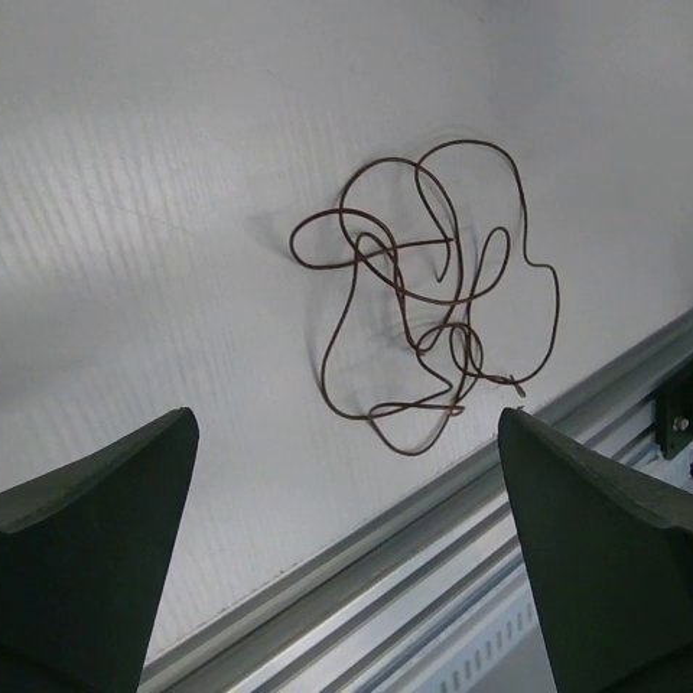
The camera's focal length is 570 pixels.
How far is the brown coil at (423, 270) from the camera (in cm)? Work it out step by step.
Physical span ≈ 14.1 cm
Edges: (395, 158), (459, 413)
Span in the image = sqrt((459 - 395)^2 + (413 - 158)^2) = 263 px
Depth = focal length * physical span / span in the image = 570 * 14.1 / 263 = 30.6 cm
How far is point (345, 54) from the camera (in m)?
0.235
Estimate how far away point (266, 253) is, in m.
0.231
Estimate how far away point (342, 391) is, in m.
0.268
